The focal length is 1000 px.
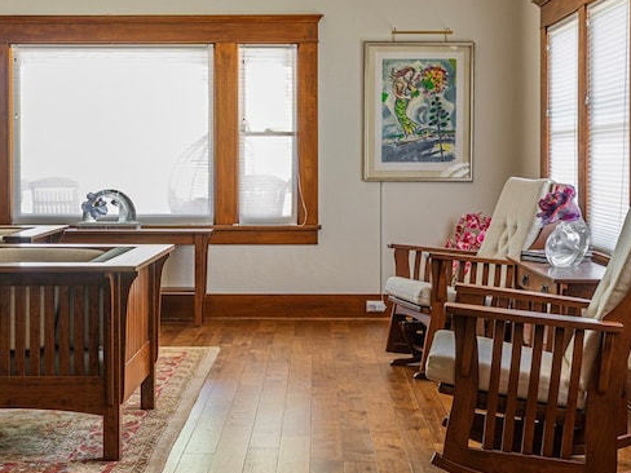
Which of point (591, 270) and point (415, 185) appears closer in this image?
point (591, 270)

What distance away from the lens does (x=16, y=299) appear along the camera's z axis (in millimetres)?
3625

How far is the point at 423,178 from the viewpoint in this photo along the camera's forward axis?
724 centimetres

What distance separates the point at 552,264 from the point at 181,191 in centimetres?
334

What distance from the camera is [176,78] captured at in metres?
7.25

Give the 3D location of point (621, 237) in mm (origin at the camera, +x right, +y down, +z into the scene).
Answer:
(1045, 2, 3423)

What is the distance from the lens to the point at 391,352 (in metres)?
5.91

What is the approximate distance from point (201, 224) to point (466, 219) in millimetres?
1907

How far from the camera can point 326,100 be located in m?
7.23

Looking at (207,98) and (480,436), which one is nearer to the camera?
(480,436)

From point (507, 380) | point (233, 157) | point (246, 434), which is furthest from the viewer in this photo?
point (233, 157)

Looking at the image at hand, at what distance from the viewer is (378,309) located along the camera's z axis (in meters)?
7.25

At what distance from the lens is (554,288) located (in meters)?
4.22

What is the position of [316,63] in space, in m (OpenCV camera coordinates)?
(0.00, -1.24, 7.18)

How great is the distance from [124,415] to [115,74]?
11.8 feet

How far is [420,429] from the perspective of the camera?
4142mm

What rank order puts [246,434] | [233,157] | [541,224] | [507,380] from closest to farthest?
[507,380], [246,434], [541,224], [233,157]

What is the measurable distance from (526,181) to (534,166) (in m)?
1.18

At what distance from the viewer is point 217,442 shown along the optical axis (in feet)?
12.9

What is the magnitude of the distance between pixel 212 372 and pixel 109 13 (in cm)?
312

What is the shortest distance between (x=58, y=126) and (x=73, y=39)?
0.63 m

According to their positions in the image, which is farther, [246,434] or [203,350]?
[203,350]

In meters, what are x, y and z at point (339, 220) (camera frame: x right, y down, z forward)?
(0.17, -0.12, 7.28)
